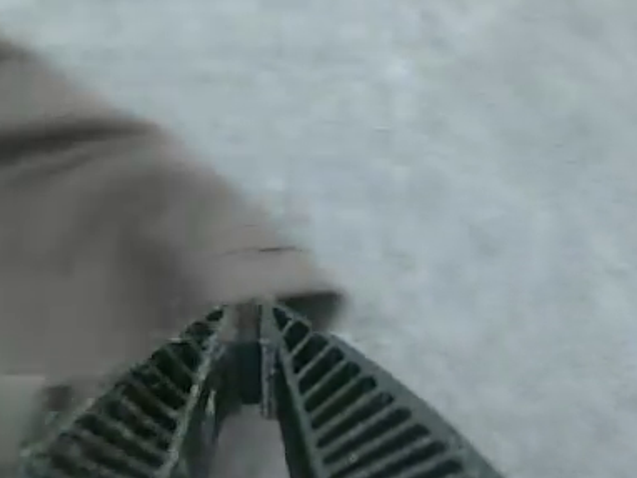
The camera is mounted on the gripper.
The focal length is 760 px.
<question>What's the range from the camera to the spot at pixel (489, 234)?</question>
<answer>24.3 centimetres</answer>
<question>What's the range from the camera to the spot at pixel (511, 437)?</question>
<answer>23.4 centimetres</answer>
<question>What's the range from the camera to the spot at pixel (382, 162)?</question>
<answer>23.3 centimetres</answer>
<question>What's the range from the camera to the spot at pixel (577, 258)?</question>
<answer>25.3 centimetres</answer>
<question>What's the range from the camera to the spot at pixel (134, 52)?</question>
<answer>21.1 centimetres</answer>
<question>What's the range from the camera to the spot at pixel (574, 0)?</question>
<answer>27.0 centimetres</answer>
